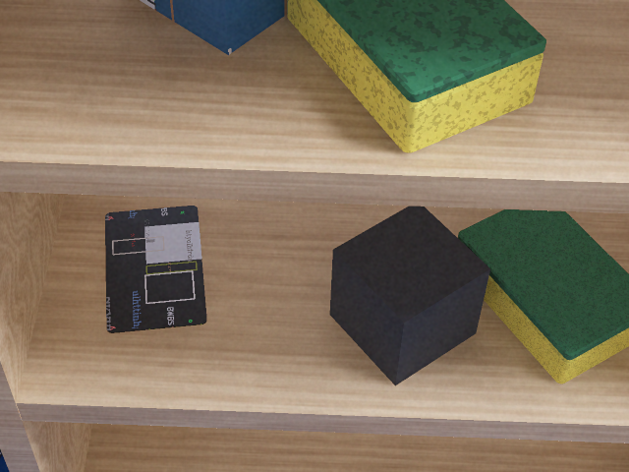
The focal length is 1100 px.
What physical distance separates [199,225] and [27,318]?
0.378 ft

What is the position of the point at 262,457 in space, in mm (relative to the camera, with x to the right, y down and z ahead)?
(-35, 150, 745)

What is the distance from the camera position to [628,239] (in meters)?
0.64

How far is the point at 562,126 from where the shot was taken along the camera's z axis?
443 millimetres

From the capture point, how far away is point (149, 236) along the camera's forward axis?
634mm

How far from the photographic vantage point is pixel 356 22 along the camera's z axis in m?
0.43

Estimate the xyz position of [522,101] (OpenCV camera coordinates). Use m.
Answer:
(0.084, -0.054, 0.445)

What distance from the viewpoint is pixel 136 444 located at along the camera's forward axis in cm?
75.0

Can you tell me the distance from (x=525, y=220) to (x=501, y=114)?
17.6cm

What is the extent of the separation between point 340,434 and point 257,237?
18.9cm

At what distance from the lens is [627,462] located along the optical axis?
0.75 meters

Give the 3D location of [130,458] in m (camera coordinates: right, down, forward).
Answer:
(-0.124, 0.150, 0.743)

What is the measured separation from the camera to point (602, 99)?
454 mm

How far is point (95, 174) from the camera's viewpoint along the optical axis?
429 millimetres

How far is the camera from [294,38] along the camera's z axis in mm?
475
